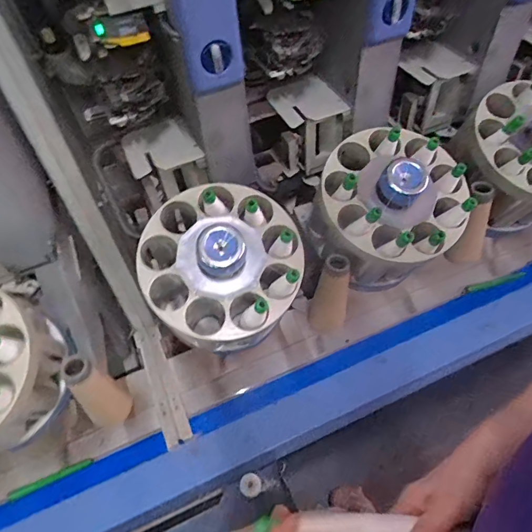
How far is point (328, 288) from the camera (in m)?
0.724
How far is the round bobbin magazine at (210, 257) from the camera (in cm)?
65.9
